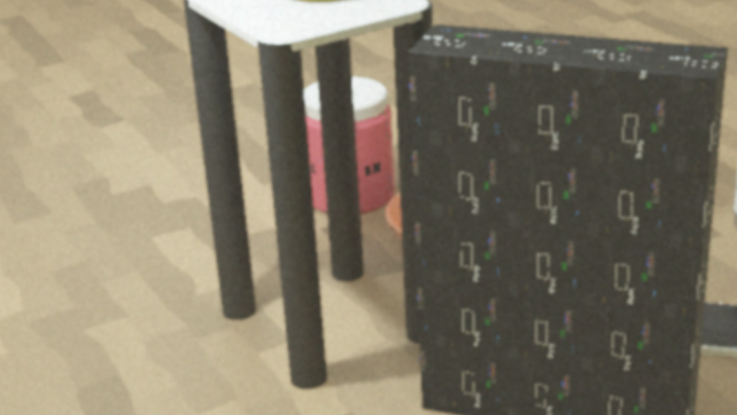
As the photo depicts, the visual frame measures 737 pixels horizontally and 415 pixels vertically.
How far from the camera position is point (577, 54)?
792 mm

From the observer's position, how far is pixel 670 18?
1.69 metres

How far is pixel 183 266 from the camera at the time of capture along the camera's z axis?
1.15 meters

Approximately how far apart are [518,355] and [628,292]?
0.322 feet

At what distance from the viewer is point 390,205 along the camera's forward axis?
116.2 cm

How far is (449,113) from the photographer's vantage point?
822 millimetres

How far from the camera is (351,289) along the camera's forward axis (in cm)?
110.3

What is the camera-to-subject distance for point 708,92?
75.3 centimetres

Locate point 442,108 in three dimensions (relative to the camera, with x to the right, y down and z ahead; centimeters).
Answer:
(4.8, -6.4, 82.2)

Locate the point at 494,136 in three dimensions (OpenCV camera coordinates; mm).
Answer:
(82, -46, 817)

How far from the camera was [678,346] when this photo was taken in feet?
2.75

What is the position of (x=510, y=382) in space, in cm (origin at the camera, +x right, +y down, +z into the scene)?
(10.2, 12.6, 90.2)

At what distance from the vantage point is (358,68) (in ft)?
5.17
